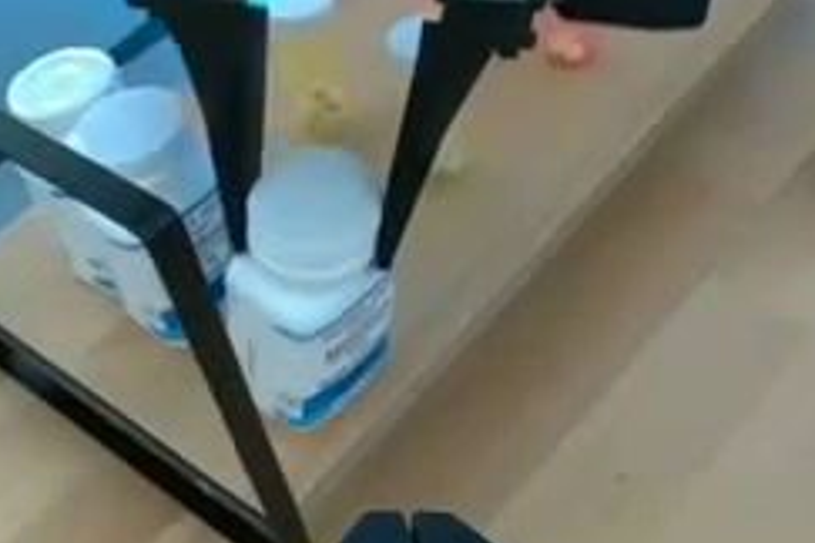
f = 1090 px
<question>Measure the width of the white medicine bottle seen at column 306, row 283 from the image.</question>
<answer>5.1 cm</answer>
<question>Measure the white medicine bottle seen at column 306, row 283 for me, longest side.</question>
<answer>9.0 cm</answer>
<question>Does the white cap seen at column 313, row 196 fit in 5 cm of space side to side?</question>
<answer>Yes</answer>
